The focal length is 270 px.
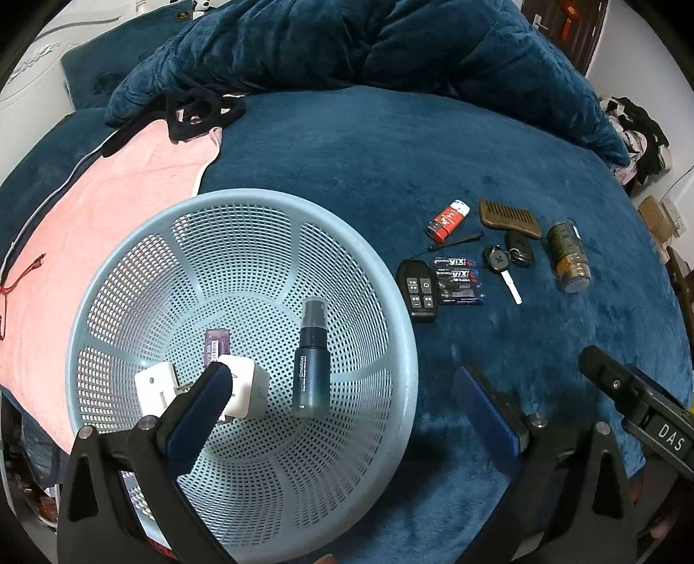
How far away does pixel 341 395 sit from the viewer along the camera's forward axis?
18.4cm

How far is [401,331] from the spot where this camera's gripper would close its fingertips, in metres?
0.035

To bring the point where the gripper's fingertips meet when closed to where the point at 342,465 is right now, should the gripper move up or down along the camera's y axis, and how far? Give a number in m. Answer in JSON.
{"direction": "down", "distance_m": 0.077}

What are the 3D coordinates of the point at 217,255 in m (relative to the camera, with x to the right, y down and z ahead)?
(-0.120, -0.031, 0.228)

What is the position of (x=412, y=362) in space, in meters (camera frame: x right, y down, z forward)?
(0.035, 0.039, 0.135)

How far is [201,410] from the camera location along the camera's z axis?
0.256 feet

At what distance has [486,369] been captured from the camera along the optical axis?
20.3 cm

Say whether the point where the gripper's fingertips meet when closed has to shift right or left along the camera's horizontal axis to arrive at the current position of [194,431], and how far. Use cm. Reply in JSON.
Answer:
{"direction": "left", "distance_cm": 5.1}

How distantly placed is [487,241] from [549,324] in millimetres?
120

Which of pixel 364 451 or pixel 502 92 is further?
pixel 502 92

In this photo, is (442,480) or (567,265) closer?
(442,480)

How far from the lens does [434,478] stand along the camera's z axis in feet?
0.521

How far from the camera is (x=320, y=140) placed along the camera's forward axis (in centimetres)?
37.1

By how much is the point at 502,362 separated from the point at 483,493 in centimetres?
11.9

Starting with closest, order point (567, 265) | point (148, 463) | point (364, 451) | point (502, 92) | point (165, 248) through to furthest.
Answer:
1. point (148, 463)
2. point (364, 451)
3. point (165, 248)
4. point (567, 265)
5. point (502, 92)

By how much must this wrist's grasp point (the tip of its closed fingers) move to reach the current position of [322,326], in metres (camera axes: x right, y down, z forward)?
(-0.018, -0.007, 0.069)

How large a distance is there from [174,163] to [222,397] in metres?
0.432

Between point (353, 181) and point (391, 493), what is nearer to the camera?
point (391, 493)

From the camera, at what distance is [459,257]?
0.262 m

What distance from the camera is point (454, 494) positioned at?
0.150 m

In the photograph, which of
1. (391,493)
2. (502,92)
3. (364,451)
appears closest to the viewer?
(364,451)

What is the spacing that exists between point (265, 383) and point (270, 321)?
0.059 m

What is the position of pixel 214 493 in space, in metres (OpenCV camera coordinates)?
(-0.102, 0.159, 0.142)

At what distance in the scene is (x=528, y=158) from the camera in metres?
0.394

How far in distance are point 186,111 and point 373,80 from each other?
1.438 feet

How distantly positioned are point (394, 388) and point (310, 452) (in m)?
0.098

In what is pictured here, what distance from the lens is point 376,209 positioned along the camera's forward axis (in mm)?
290
